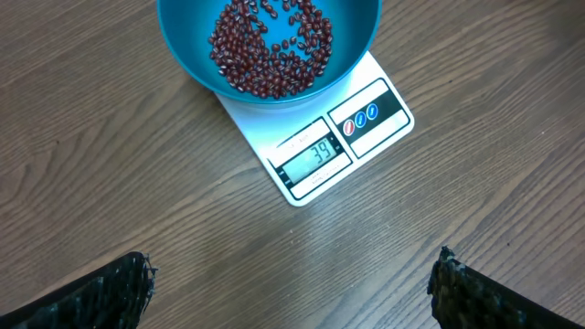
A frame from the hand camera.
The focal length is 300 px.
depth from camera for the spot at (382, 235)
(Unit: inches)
11.7 inches.
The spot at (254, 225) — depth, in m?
0.298 metres.
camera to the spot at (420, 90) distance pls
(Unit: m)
0.318 metres.
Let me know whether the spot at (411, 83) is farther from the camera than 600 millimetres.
No.
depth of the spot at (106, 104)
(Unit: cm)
31.2 centimetres.
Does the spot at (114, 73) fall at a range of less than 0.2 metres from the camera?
No.
